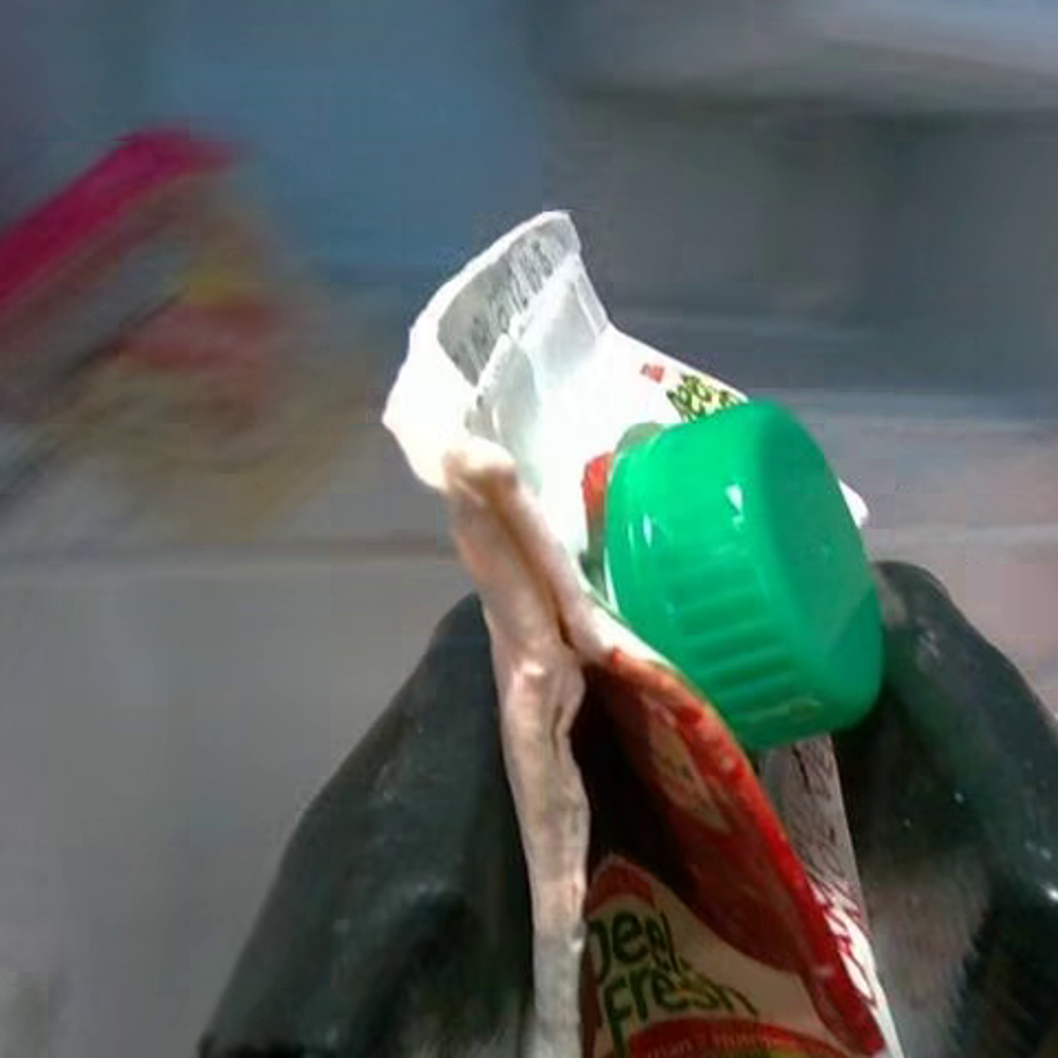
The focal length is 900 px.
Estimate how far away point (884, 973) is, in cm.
7.7
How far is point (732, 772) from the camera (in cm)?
6.3
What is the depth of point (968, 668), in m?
0.067
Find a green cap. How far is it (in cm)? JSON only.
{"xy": [737, 560], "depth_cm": 6.6}
